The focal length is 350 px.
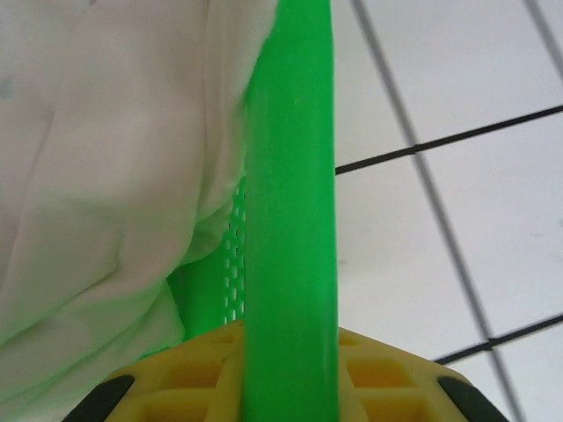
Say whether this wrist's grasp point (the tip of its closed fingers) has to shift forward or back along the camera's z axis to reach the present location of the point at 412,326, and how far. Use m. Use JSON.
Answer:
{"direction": "forward", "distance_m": 0.067}

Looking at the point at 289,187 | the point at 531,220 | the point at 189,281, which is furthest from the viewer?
the point at 531,220

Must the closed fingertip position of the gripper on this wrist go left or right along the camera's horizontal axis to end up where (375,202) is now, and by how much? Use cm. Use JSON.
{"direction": "right", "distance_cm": 4.5}

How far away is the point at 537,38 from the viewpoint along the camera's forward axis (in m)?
0.195

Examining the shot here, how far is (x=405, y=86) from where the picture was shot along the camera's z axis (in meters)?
0.183

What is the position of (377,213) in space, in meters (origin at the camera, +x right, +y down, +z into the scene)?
(0.048, 0.000, 0.170)

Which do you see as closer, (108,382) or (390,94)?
(108,382)

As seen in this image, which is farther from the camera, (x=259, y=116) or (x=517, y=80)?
(x=517, y=80)

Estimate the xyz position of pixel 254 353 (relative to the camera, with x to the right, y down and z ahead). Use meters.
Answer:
(-0.004, 0.023, 0.057)

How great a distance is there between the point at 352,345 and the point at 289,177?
0.041 meters

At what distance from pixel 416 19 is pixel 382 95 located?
2.05 inches

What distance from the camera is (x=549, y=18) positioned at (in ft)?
0.648

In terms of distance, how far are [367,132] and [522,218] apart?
3.52 inches

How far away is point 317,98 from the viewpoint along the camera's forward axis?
6.2cm

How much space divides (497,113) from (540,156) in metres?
0.032

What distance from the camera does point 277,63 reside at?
6.4 centimetres

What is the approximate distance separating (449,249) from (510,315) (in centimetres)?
4.2

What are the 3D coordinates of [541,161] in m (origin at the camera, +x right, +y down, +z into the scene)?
(0.137, -0.027, 0.181)

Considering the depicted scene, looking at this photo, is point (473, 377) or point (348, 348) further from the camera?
point (473, 377)

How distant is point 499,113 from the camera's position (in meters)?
0.184

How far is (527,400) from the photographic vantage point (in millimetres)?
158

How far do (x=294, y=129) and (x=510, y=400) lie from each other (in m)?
0.173

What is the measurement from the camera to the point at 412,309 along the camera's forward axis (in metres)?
0.162

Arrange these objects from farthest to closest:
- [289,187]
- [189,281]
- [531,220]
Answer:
[531,220], [189,281], [289,187]

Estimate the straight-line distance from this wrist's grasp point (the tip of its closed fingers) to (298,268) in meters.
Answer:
0.044

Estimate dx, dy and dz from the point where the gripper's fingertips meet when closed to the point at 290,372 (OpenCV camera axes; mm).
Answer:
(0, -9, -39)

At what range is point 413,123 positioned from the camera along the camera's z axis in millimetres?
180
